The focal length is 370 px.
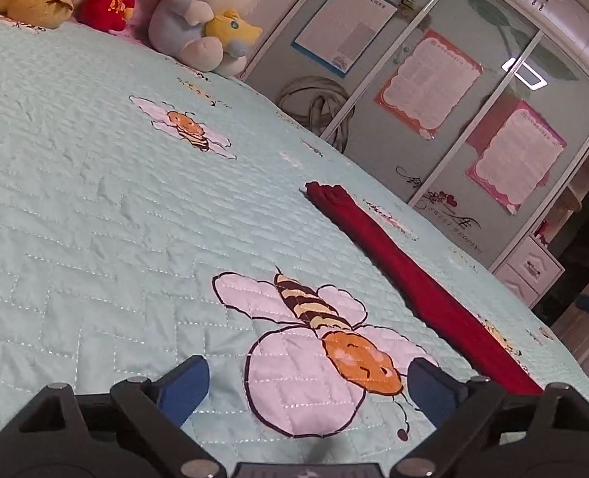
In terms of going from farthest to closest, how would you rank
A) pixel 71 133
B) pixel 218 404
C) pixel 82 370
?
pixel 71 133
pixel 218 404
pixel 82 370

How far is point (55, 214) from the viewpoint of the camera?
0.524 feet

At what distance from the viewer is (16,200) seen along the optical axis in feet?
0.478

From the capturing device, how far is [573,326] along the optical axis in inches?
93.96

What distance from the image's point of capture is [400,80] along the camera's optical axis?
2.113 metres

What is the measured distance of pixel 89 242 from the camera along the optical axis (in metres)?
0.161

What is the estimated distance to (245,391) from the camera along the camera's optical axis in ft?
0.482

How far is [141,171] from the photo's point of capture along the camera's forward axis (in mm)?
258

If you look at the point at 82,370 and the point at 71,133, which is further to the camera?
the point at 71,133

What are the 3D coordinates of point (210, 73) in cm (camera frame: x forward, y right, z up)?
(113.5, -28.5, 56.7)

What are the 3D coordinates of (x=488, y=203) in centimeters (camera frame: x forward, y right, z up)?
(210.2, 122.7, 25.2)

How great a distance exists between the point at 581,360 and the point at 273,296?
2823 mm

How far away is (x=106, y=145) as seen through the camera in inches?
10.07

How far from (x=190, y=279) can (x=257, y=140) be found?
47.8 cm

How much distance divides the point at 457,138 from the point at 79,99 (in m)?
2.228

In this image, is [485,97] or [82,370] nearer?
[82,370]

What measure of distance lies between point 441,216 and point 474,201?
238 millimetres
